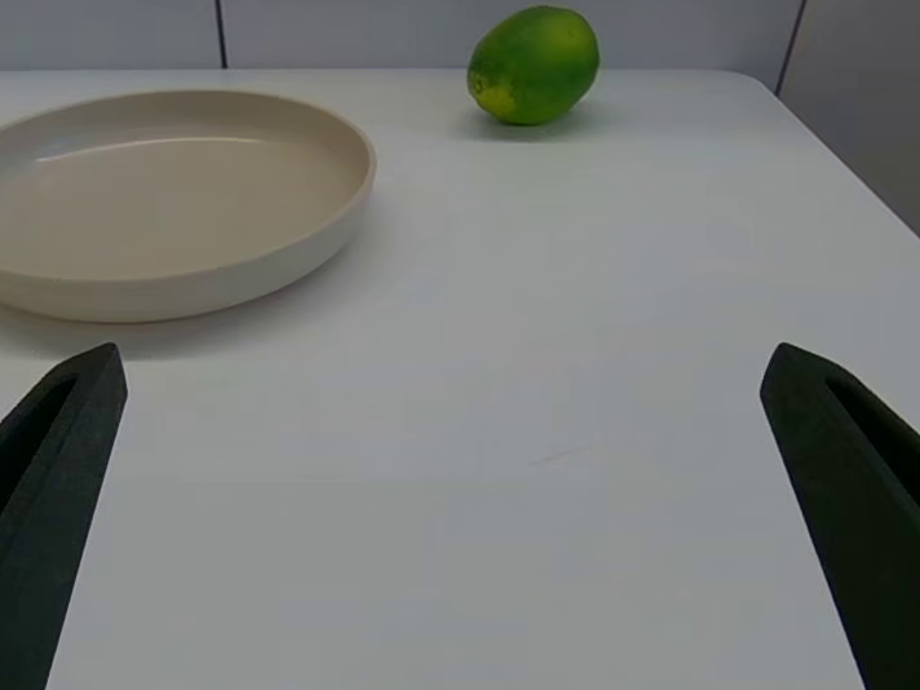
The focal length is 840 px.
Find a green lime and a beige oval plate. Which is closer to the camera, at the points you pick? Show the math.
Green lime: at (533, 66), depth ≈ 45.4 cm
Beige oval plate: at (149, 200), depth ≈ 41.1 cm
Compare the depths: 41.1 < 45.4
Answer: beige oval plate
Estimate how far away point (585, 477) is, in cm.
26.1
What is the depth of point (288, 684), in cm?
20.8
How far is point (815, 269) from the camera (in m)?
0.355
